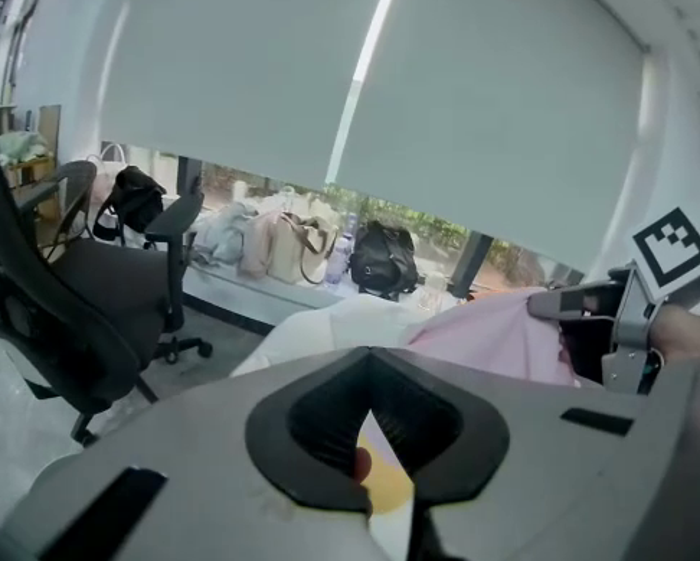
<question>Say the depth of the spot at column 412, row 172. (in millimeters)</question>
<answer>around 823 millimeters</answer>
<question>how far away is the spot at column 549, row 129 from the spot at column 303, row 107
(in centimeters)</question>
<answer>around 115.8 centimeters</answer>
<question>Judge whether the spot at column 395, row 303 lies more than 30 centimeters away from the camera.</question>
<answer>yes</answer>
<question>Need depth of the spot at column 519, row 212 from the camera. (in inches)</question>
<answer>around 33.6 inches</answer>
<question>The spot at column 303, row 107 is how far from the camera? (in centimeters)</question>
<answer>around 72.2 centimeters</answer>
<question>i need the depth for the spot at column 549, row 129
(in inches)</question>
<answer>around 24.8 inches</answer>
